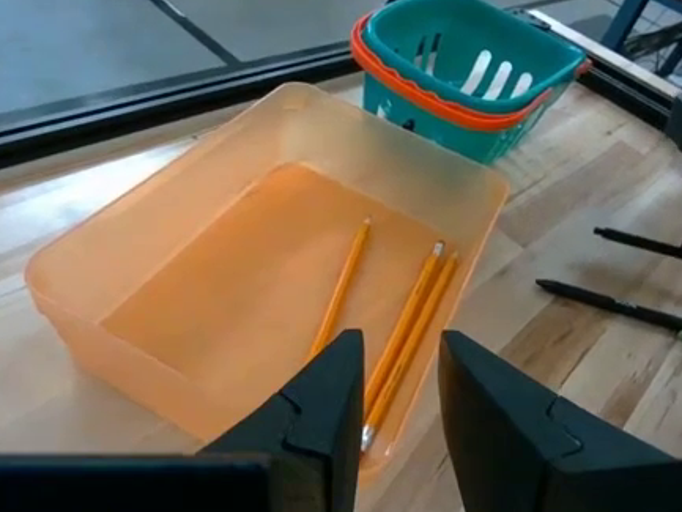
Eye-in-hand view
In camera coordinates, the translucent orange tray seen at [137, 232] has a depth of 30.0 cm.
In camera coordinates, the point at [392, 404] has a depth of 29.9 cm.
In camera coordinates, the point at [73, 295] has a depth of 27.0 cm.
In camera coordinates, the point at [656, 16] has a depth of 168.8 cm.
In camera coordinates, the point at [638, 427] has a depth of 32.2 cm.
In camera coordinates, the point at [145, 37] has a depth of 228.8 cm.
